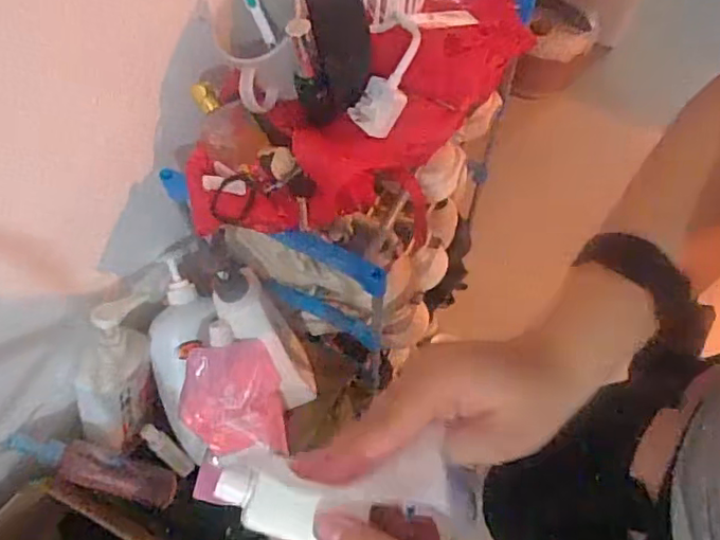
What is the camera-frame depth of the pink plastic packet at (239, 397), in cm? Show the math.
Edges: (233, 342), (233, 453)
Real span across the line of sight ≈ 12.8 cm
Apparent span = 453 − 342 = 111 px
Focal length ≈ 620 px
Depth = focal length × real span ÷ apparent span = 620 × 12.8 ÷ 111 = 71.5 cm
